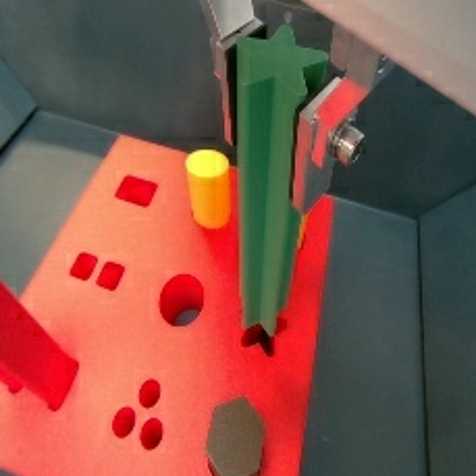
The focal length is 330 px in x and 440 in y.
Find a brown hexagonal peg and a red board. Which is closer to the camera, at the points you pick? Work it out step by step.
Brown hexagonal peg: pixel (235, 439), depth ~ 16.9 cm
Red board: pixel (96, 292), depth ~ 25.8 cm
Depths: 16.9 < 25.8
Answer: brown hexagonal peg
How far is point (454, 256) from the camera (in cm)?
31.3
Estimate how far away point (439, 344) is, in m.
0.288
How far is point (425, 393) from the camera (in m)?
0.283
